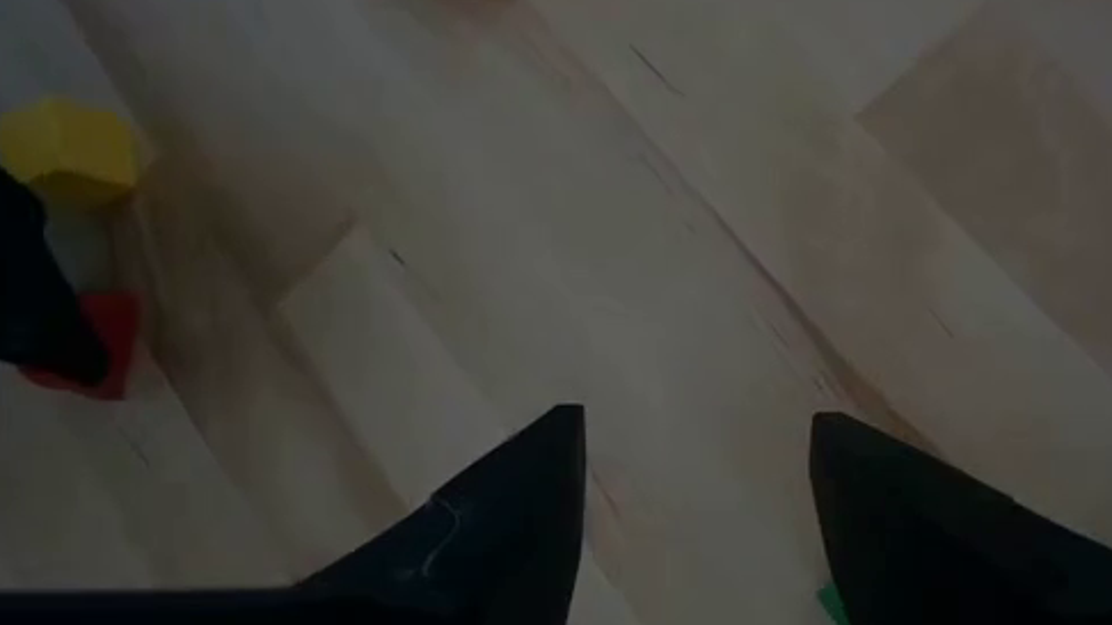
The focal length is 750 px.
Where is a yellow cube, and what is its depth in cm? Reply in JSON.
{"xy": [62, 143], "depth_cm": 25.3}
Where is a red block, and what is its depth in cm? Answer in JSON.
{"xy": [113, 307], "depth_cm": 26.8}
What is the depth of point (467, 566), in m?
0.062
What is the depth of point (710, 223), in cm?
21.9
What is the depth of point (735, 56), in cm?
22.1
